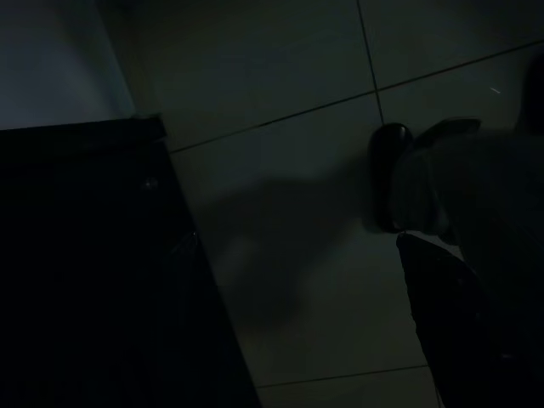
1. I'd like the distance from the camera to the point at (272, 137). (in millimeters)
582 mm
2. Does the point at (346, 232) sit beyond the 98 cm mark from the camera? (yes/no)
No
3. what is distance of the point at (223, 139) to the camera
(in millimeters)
593 mm
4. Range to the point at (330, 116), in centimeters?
55.9 cm
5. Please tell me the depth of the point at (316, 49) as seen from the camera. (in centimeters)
53.0 cm
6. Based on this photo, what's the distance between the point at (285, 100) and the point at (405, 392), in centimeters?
62.6 cm
